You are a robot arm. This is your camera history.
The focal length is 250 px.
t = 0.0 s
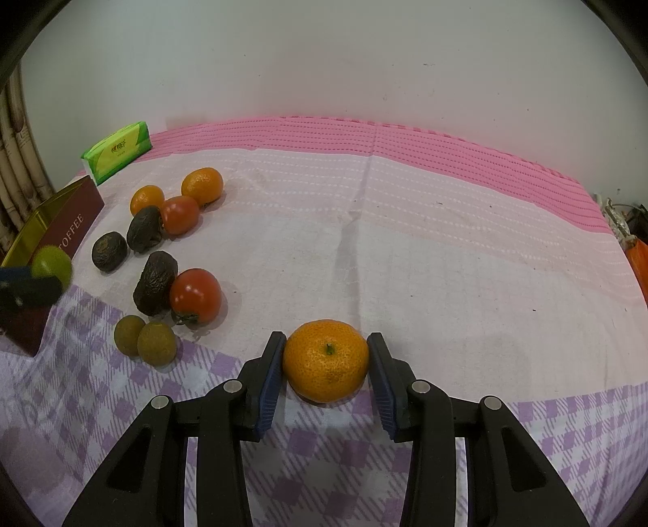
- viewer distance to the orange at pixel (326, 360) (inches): 3.7
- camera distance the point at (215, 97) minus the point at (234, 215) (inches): 6.1
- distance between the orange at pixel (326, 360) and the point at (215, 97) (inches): 19.3
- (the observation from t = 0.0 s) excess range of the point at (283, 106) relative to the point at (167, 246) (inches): 7.2
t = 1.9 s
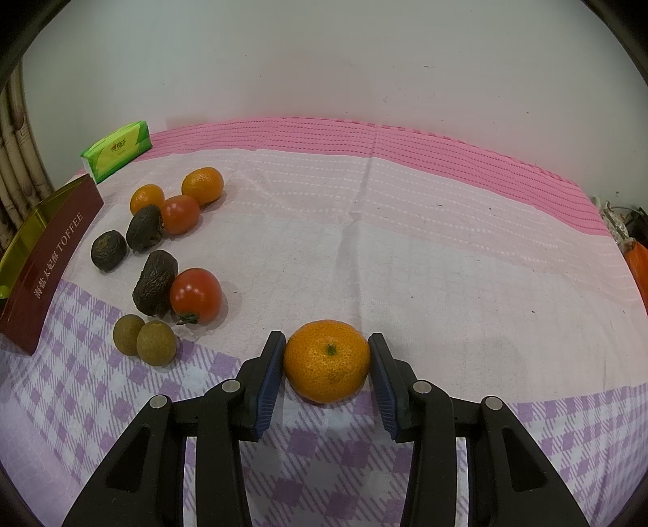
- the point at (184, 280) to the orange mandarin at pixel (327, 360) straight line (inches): 3.3
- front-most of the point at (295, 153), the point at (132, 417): point at (132, 417)
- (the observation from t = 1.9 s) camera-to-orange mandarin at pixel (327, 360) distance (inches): 3.7
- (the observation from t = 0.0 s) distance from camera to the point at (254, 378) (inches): 3.2
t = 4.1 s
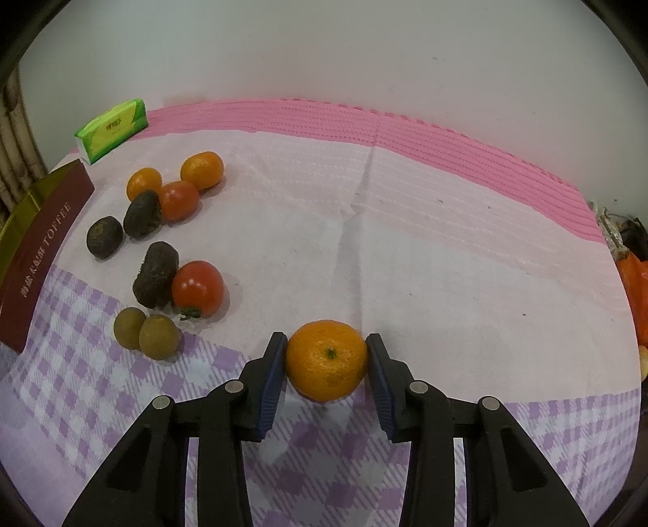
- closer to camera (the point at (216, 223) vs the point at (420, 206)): point at (216, 223)
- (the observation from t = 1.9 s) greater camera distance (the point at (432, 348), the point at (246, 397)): point at (432, 348)
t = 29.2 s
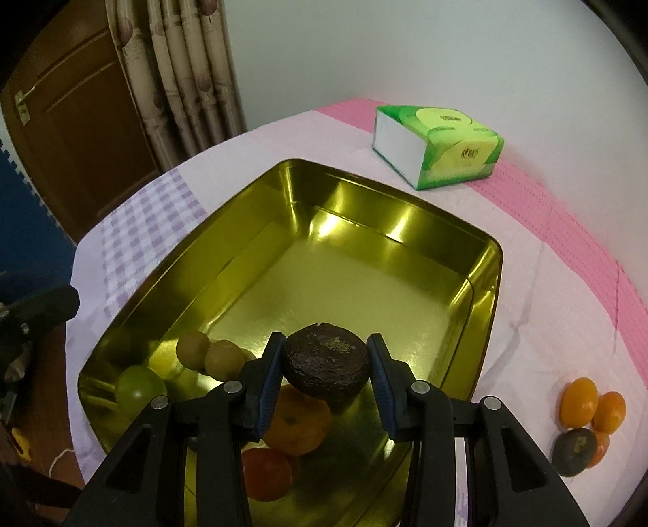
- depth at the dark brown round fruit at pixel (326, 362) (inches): 3.8
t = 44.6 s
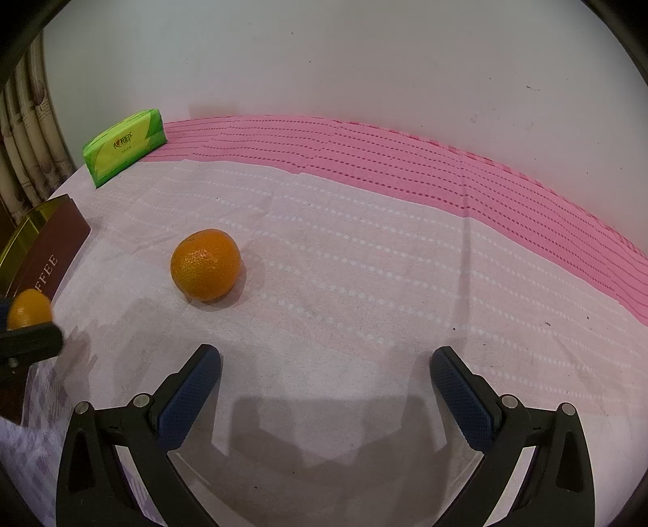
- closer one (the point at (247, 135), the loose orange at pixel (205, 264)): loose orange at pixel (205, 264)
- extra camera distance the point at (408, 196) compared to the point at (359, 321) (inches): 2.5
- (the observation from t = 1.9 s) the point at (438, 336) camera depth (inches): 5.1
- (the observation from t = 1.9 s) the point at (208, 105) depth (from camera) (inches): 14.2
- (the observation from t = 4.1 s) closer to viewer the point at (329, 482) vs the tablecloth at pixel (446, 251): point at (329, 482)
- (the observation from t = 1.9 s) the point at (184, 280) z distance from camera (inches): 4.6
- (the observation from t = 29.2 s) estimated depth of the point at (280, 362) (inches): 4.1
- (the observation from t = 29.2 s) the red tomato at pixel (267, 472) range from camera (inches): 3.4
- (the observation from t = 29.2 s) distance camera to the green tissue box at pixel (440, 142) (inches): 7.4
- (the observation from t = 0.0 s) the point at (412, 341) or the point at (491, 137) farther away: point at (491, 137)
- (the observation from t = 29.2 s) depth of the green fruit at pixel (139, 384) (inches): 4.1
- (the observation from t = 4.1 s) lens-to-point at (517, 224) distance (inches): 8.3
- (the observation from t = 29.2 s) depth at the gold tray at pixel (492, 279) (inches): 4.9
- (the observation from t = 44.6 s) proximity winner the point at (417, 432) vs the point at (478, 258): point at (417, 432)
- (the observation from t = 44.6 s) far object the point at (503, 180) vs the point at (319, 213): point at (503, 180)
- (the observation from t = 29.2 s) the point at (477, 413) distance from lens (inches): 2.5
